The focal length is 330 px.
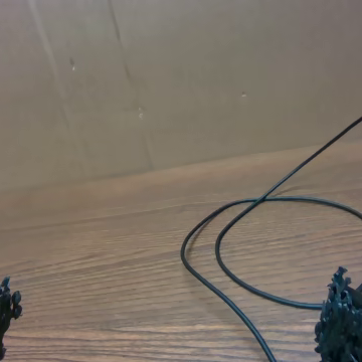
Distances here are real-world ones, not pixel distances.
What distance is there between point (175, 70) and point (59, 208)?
1.071 feet

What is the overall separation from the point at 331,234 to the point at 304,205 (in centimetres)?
6.7

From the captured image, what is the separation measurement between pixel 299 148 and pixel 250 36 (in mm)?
212

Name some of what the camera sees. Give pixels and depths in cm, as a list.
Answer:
- charger [297,199]: 45.5 cm

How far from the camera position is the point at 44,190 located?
0.688 metres

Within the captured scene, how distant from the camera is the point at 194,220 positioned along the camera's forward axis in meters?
0.465

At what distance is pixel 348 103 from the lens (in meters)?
0.566

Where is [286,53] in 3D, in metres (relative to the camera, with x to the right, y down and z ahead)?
(0.175, -0.210, 0.543)

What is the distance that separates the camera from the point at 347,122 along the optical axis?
58.0 centimetres

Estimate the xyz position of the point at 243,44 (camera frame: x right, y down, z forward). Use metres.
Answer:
(0.103, -0.228, 0.545)

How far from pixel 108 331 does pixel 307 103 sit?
0.479 meters

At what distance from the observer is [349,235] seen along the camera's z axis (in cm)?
37.1

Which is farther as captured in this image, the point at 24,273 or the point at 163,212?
the point at 163,212

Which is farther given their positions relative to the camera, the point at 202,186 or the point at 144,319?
the point at 202,186

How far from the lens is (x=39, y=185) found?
2.341 feet

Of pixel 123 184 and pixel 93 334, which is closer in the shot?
pixel 93 334

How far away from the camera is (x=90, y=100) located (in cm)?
61.8

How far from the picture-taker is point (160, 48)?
56.3 cm
